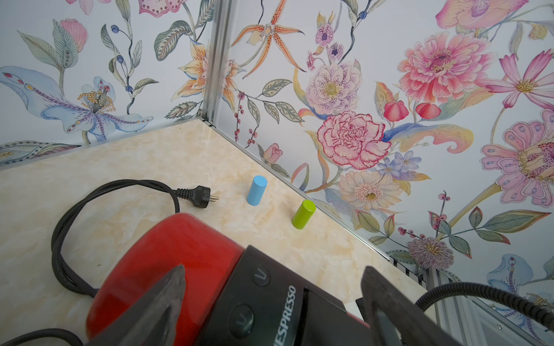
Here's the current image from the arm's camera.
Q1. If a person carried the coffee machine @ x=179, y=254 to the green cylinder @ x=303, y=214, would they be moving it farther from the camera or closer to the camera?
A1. farther

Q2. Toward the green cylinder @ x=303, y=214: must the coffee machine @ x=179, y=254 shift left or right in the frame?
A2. right

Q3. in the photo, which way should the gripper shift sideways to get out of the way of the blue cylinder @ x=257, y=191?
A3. right

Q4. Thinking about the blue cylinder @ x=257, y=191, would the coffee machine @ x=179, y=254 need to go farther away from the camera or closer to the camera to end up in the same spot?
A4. farther

